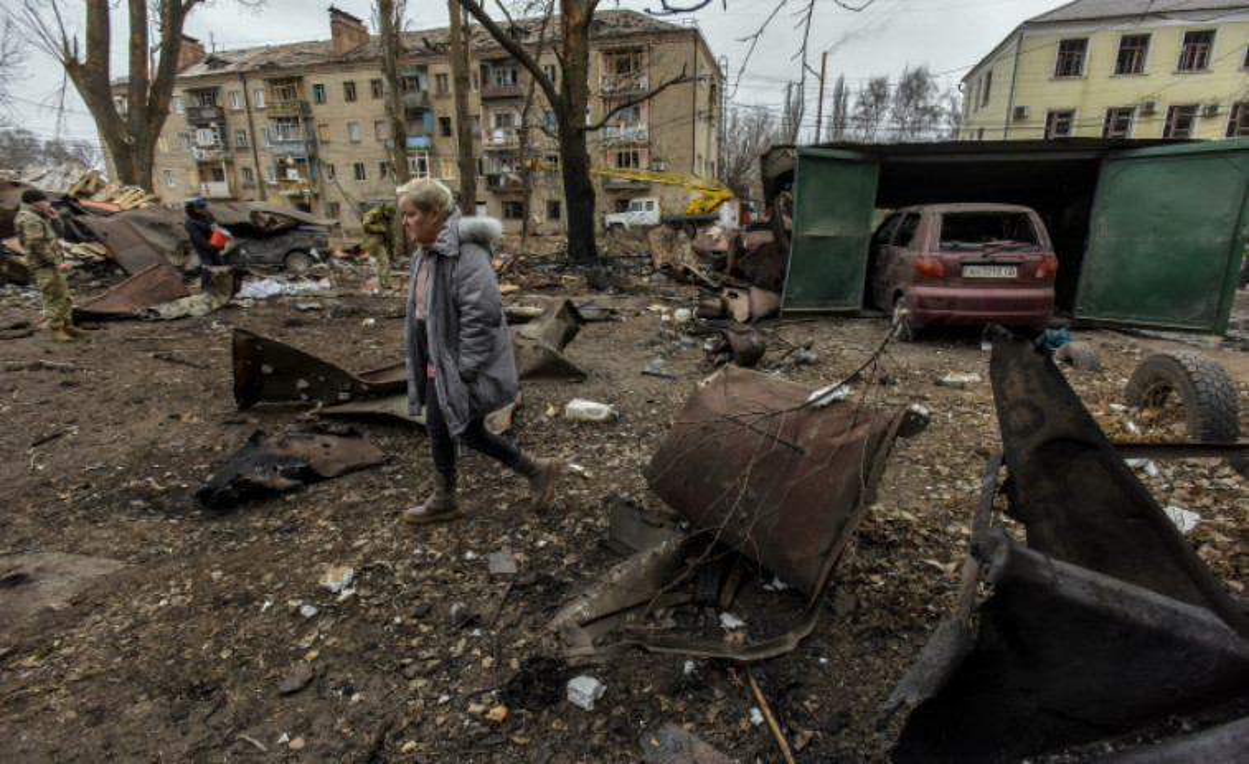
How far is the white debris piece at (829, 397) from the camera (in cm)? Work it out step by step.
Endpoints: (806, 402), (851, 387)
Actual span ≈ 17.7 cm
Span in the image = √((851 - 806)² + (402 - 387)²) = 47 px
Focal length ≈ 570 px
Depth = focal length × actual span / span in the image = 570 × 17.7 / 47 = 214.7 cm
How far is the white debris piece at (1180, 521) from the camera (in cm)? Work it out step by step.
Endpoints: (1166, 505), (1188, 534)
Actual span ≈ 17.0 cm
Span in the image = √((1188 - 1166)² + (534 - 505)²) = 36 px
Depth = focal length × actual span / span in the image = 570 × 17.0 / 36 = 269.2 cm
